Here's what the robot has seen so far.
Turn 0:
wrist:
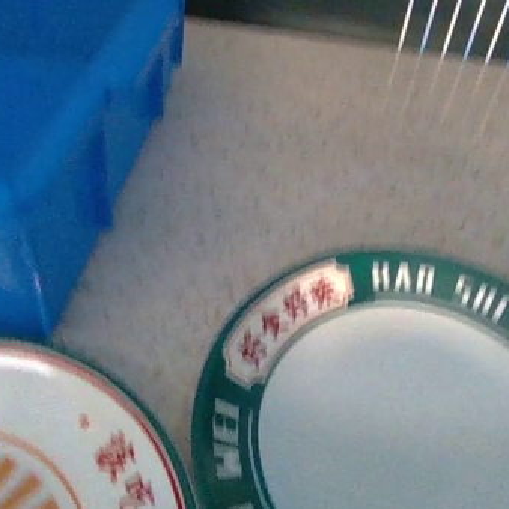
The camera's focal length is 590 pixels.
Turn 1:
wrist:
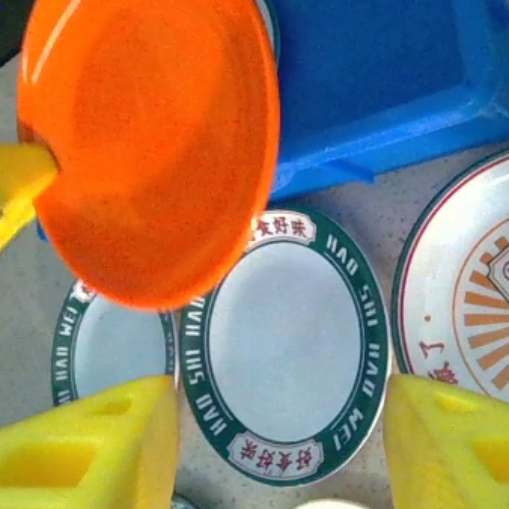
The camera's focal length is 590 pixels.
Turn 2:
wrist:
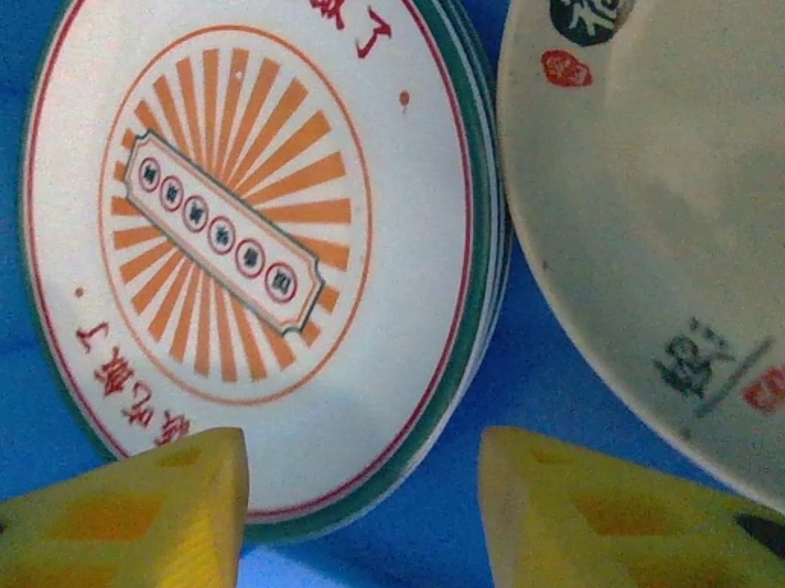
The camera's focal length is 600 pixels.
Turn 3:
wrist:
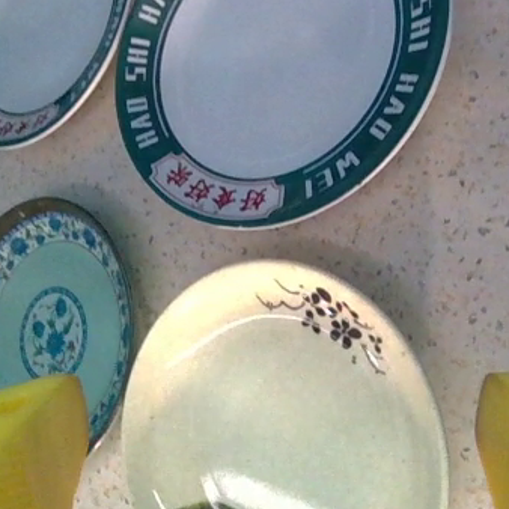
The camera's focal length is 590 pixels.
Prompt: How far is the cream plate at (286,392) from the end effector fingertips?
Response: 17.3cm

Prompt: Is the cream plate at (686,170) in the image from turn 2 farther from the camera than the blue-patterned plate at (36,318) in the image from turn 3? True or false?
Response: False

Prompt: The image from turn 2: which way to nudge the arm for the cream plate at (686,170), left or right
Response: Right

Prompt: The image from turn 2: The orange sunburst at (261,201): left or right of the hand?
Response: Left

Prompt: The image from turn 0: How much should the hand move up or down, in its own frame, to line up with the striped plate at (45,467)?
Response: 11.1cm down

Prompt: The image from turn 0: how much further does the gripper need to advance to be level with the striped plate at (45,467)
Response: 7.5cm

